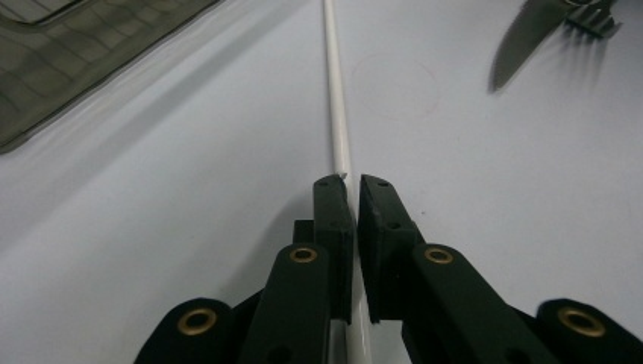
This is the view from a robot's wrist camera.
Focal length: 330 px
**How far away does the point at (592, 276) sit from the point where this was shot? Reply in plain English.**
Relative to the camera, the point at (592, 276) sits at a depth of 114 mm.

**How far away does the point at (272, 170) sit from the point where this was shot? Reply in plain English.**
Relative to the camera, the point at (272, 170) sits at a depth of 123 mm.

**How far away does the point at (552, 134) sit from the point where this was shot? Reply in plain English.**
Relative to the camera, the point at (552, 134) sits at a depth of 141 mm.

